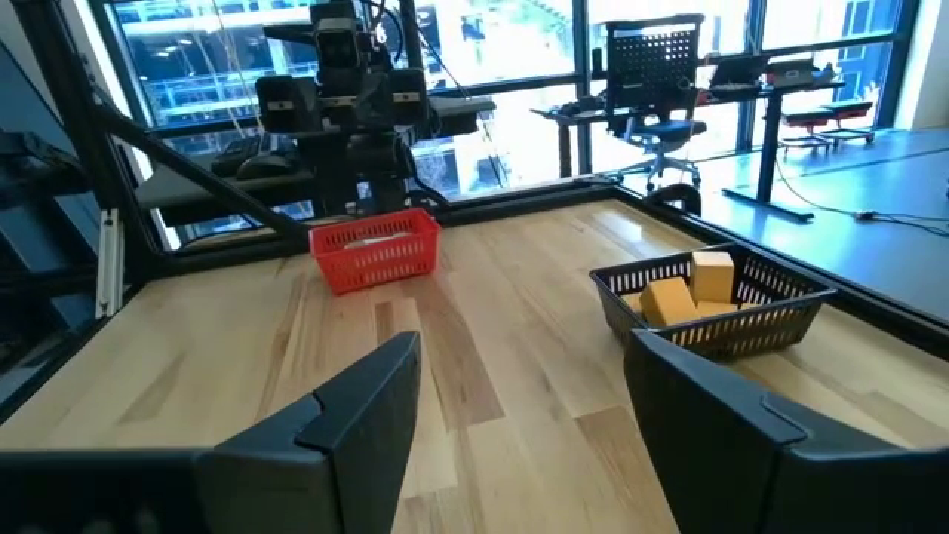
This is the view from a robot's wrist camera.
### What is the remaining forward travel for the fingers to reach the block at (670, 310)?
approx. 246 mm

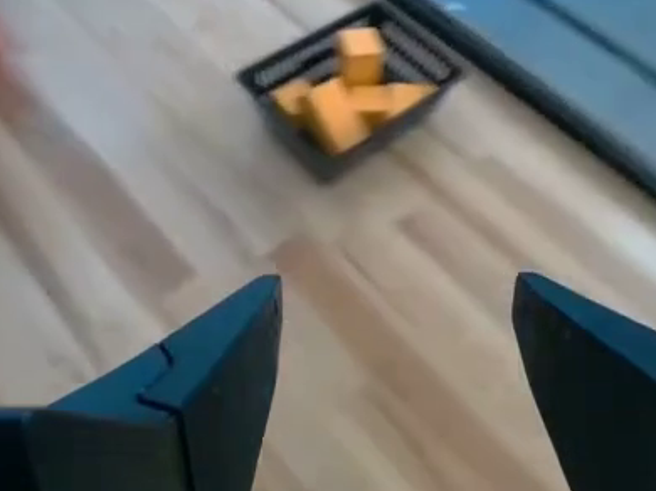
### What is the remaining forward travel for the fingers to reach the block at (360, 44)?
approx. 364 mm

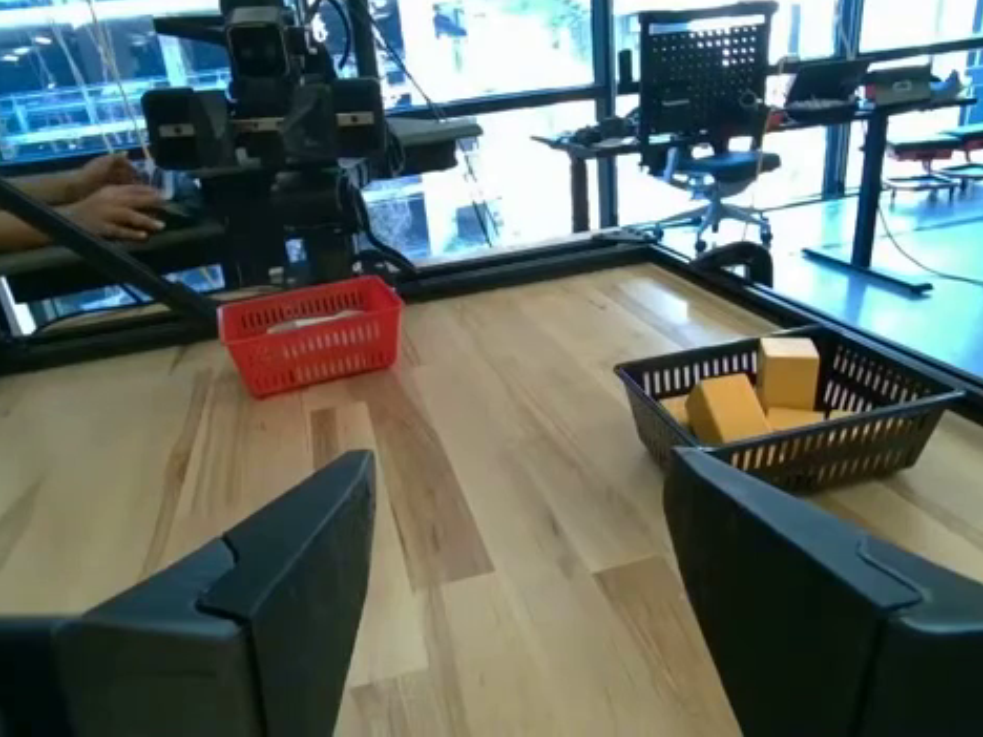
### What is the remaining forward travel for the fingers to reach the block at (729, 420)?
approx. 246 mm

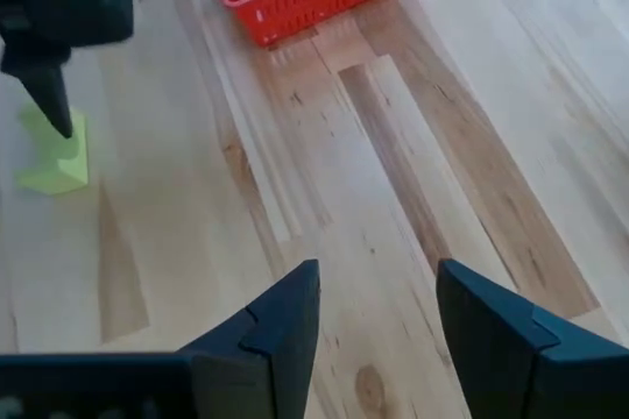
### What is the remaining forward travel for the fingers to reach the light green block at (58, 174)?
approx. 161 mm

